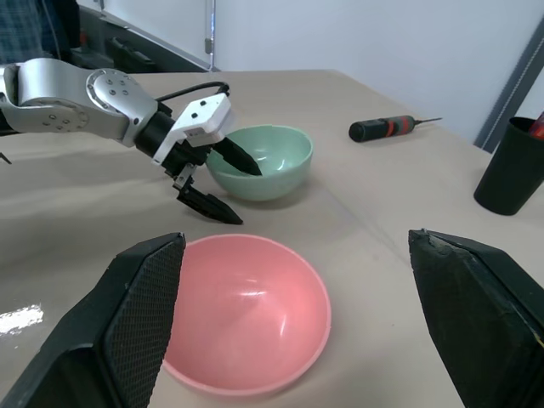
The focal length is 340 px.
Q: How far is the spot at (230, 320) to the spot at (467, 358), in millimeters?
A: The straight-line distance between the spot at (230, 320) and the spot at (467, 358) is 233 mm.
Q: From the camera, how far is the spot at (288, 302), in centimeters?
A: In camera coordinates, the spot at (288, 302) has a depth of 30.0 cm.
